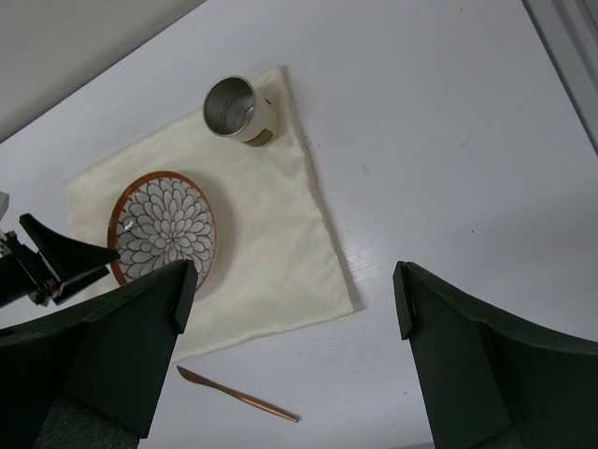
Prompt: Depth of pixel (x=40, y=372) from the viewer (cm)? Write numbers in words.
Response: seven centimetres

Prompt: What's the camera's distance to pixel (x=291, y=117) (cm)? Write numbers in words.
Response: fifty-one centimetres

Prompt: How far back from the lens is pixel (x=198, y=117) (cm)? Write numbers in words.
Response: fifty-seven centimetres

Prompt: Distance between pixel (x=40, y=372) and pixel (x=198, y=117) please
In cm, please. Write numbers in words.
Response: fifty-five centimetres

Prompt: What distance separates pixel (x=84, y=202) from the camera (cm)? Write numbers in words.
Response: sixty-five centimetres

